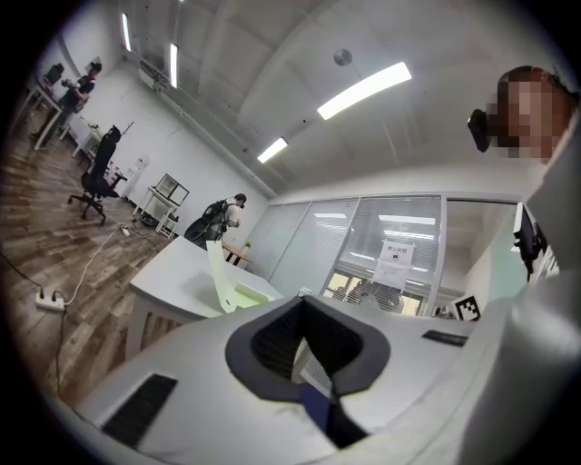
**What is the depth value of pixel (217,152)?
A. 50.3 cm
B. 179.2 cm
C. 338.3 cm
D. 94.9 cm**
C

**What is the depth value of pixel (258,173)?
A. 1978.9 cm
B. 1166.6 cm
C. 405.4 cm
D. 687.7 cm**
C

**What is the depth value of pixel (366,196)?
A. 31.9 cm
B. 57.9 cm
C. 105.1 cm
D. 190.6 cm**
D

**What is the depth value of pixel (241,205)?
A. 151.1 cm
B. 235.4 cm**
B

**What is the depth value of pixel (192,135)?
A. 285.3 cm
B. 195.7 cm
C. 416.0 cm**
A

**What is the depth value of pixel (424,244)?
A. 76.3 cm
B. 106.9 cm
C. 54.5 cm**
B

